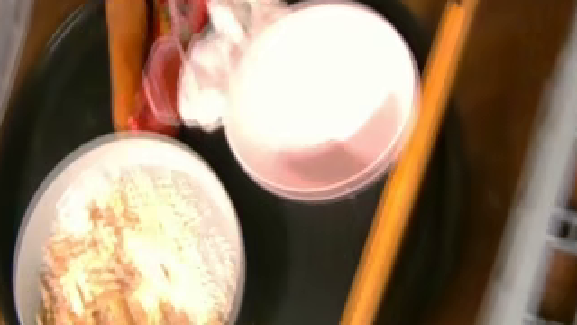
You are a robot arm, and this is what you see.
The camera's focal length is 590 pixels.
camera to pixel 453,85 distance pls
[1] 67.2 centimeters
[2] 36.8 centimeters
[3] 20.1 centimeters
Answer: [2]
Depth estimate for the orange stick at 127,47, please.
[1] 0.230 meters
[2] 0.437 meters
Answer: [2]
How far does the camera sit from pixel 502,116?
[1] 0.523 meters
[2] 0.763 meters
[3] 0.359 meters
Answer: [3]
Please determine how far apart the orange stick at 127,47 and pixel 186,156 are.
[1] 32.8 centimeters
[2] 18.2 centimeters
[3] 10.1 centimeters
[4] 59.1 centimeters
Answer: [3]
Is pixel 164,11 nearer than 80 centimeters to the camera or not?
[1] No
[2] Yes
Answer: [2]
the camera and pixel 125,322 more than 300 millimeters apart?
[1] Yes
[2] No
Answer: [1]
